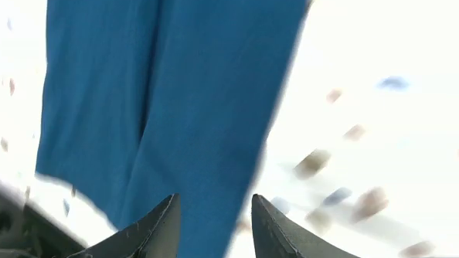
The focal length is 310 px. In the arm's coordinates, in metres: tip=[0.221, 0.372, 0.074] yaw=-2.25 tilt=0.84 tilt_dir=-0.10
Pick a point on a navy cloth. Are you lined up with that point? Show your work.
Navy cloth: at (166, 65)
Where the gripper would land if lowered vertically: (264, 177)
Error right in the image ≈ -0.075 m
Error up in the image ≈ 0.075 m
Image right, in the arm's axes = (cos(yaw), sin(yaw)) = (cos(-2.25), sin(-2.25)) = (-0.628, -0.778)
Image up, in the arm's axes = (-sin(yaw), cos(yaw)) = (0.778, -0.628)
Move = error right * image right + error up * image up = -0.075 * (-0.628, -0.778) + 0.075 * (0.778, -0.628) = (0.105, 0.011) m
New position = tip + move = (0.221, 0.372) + (0.105, 0.011) = (0.326, 0.383) m
Distance to move = sqrt(0.105^2 + 0.011^2) = 0.106 m
Lined up (within 0.02 m)? 0.106 >= 0.02, so no
